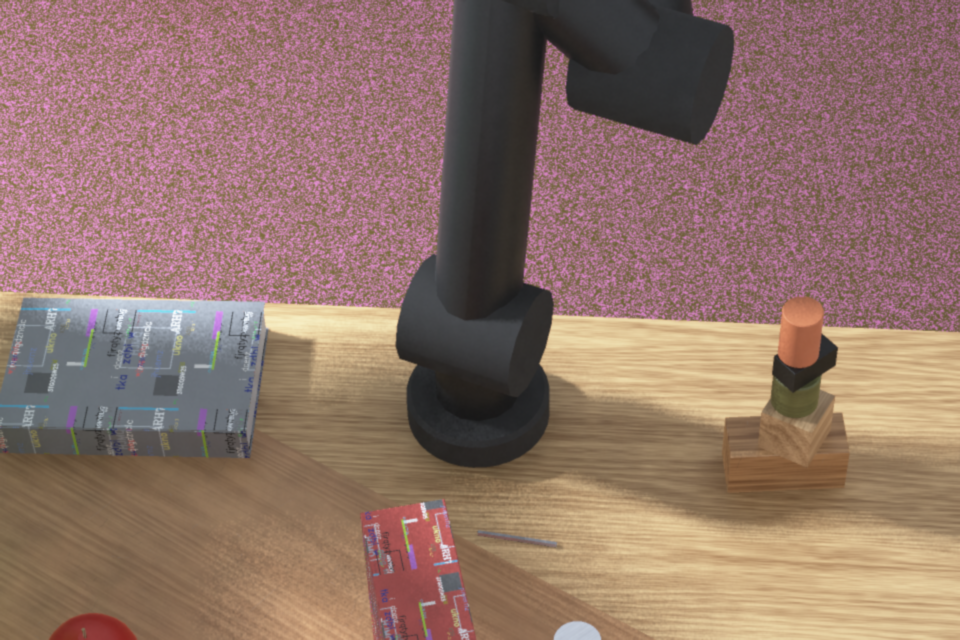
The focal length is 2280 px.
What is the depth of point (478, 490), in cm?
189.1
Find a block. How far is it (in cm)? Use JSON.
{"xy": [796, 431], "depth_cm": 181.4}
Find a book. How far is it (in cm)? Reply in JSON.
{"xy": [133, 378], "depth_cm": 193.5}
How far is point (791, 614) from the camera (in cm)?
180.1
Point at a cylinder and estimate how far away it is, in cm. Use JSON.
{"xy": [800, 331], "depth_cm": 174.0}
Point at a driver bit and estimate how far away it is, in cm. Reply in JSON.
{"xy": [517, 538], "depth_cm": 185.2}
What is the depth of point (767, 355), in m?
1.982
